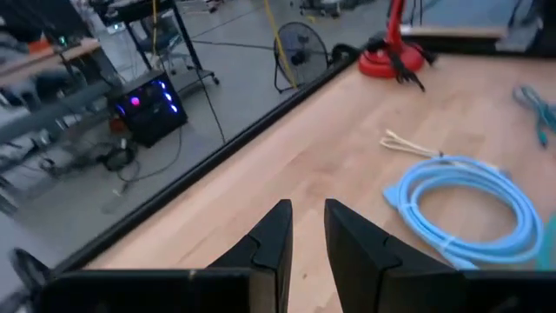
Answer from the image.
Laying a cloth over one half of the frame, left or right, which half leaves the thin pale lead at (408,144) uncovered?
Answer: Left.
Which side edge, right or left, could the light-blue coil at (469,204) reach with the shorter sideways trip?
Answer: Right.
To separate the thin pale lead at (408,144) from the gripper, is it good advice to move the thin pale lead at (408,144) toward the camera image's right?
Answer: Yes.
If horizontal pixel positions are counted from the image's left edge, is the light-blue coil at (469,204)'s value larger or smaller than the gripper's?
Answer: Larger.
